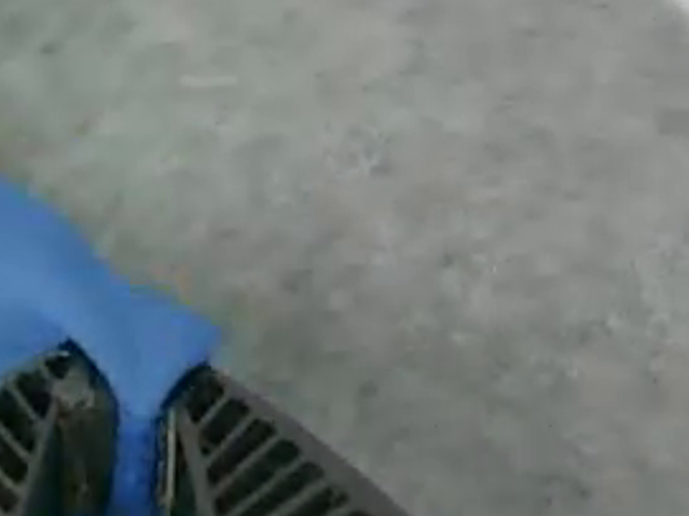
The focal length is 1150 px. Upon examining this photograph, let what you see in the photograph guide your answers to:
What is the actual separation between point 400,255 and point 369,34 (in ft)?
0.275

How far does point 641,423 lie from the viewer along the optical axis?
42.9cm

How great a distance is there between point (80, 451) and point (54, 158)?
0.264 metres

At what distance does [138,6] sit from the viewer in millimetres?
396

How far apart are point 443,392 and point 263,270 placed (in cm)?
7.4

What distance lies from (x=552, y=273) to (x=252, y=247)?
0.112 meters

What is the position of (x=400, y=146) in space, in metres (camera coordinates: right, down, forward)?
(0.020, -0.040, 0.419)

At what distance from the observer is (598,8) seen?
0.467m

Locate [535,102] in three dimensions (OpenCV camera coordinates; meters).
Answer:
(0.071, -0.059, 0.445)

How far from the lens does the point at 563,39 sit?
1.499 ft

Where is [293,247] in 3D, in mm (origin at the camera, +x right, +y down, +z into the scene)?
(-17, -3, 394)

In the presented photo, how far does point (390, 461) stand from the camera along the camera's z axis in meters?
0.389

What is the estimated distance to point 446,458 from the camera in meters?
0.397

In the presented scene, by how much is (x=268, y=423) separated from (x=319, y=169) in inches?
11.44

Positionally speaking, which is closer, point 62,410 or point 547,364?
point 62,410

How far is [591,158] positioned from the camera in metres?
0.448

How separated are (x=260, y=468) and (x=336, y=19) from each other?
327 mm

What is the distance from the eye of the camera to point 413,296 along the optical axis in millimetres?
406

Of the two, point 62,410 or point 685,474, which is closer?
point 62,410

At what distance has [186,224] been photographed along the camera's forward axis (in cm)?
38.1
